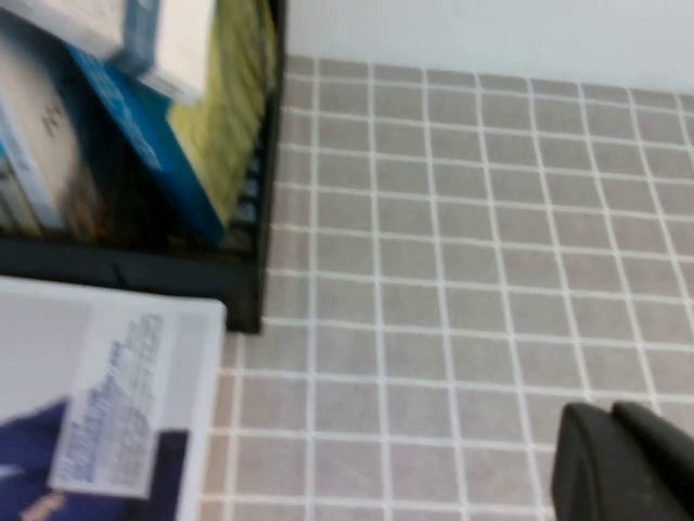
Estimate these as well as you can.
1. How far back from the lens is the spot at column 405, row 337? Reply in plain English.
The spot at column 405, row 337 sits about 18.3 inches away.
2. Could you estimate how far the spot at column 483, row 22 is from the camera? Reply in plain English.
Somewhere near 22.2 inches.
3. Using depth, how far is the spot at column 345, row 187 from the spot at column 483, row 22? Reply in plain English.
They're about 7.5 inches apart.
4. Does the spot at column 252, row 126 appear closer to the camera than the spot at column 142, row 447 in this picture?
no
5. Guess how far the spot at column 550, row 301 is from the lens. Reply in plain English.
It's roughly 19.5 inches from the lens.
6. Estimate the real-world distance between the spot at column 252, row 126 and the spot at column 142, row 447. Reply in plain English.
~10.6 inches
7. Please compute the straight-line distance between the spot at column 405, row 337 and the spot at column 550, row 301. Reply in plain English.
Roughly 4.7 inches.
8. I'd like the distance from the camera to the spot at column 345, row 187. Reply in plain English.
The camera is 20.7 inches from the spot at column 345, row 187.
